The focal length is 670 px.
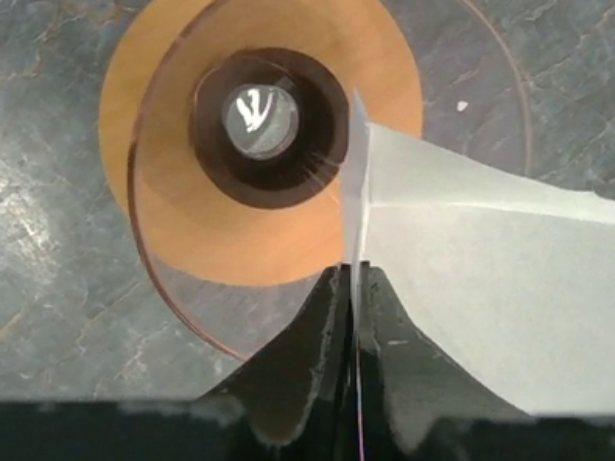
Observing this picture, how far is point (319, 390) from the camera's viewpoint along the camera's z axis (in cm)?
8.2

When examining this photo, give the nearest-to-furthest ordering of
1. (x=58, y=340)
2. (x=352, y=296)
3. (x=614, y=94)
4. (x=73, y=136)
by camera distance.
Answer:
(x=352, y=296) < (x=73, y=136) < (x=58, y=340) < (x=614, y=94)

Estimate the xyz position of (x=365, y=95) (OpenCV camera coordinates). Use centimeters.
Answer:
(2.2, -5.0, 24.8)

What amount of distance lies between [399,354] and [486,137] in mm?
369

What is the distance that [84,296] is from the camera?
0.391 metres

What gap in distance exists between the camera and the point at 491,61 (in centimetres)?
42.3

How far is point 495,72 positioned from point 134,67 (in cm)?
27.7

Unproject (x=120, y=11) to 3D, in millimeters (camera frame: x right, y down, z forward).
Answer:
(-96, -113, 349)

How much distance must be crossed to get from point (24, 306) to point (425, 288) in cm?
30.4

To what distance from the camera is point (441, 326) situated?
136 millimetres

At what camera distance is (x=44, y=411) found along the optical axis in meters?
0.035

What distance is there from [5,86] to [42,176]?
0.049 meters

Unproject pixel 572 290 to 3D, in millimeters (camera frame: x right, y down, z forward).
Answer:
(52, 12, 129)

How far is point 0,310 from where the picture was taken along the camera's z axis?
0.379 meters

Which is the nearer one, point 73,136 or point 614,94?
point 73,136

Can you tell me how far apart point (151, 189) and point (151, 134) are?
1.9 cm

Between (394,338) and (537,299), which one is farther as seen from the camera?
(537,299)

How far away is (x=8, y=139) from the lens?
0.353 meters

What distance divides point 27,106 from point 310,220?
0.181 metres

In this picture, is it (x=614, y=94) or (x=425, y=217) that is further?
(x=614, y=94)

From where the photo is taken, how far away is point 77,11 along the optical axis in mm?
343

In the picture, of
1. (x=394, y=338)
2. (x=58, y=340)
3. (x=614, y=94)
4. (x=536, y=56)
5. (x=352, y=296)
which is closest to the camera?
(x=394, y=338)

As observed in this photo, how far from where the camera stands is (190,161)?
0.777 ft
